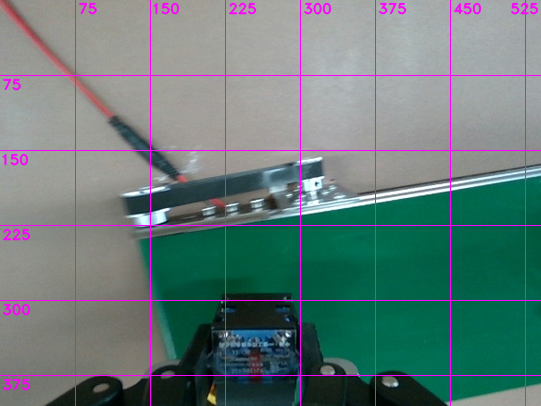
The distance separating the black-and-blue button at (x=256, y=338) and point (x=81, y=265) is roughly 19.5 centimeters.
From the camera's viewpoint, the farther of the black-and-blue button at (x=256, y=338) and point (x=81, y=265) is point (x=81, y=265).
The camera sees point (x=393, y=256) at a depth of 21.2 centimeters.
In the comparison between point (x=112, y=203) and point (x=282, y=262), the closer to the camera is point (x=282, y=262).
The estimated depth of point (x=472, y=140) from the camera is 27.4 centimeters.
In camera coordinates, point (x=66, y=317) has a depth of 28.0 centimeters.
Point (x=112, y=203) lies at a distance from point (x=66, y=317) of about 10.2 centimeters.
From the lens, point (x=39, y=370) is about 28.7 centimeters away.
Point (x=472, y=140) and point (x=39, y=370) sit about 39.3 centimeters from each other.
